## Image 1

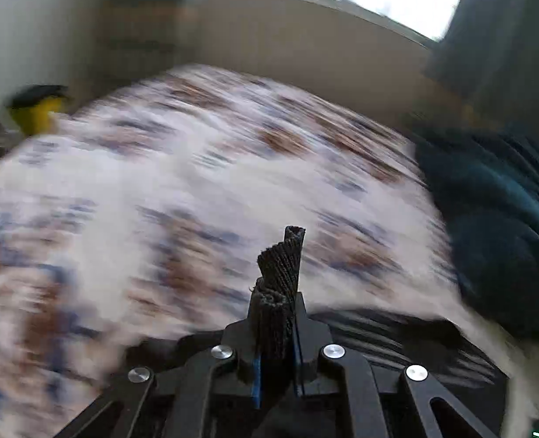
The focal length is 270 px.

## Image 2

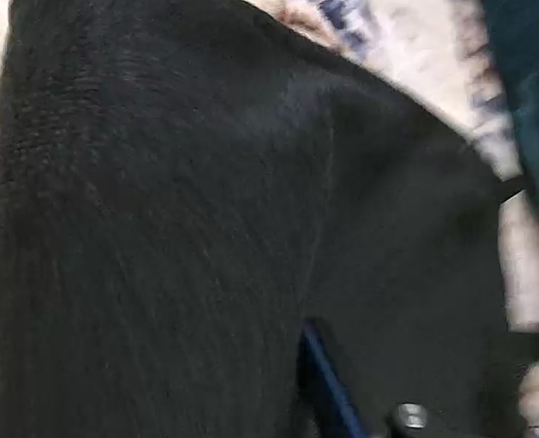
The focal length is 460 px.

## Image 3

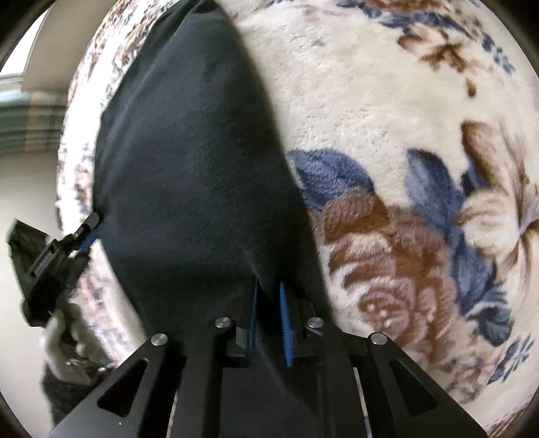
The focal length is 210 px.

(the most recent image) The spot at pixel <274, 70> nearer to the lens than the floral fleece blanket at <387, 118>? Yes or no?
no
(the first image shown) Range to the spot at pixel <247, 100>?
About 870 mm from the camera.
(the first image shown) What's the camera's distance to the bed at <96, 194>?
398 mm or so.
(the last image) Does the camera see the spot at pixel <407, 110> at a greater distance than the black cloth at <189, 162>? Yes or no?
no
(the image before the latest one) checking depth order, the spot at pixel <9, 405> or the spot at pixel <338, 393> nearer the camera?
The nearer one is the spot at pixel <9, 405>.
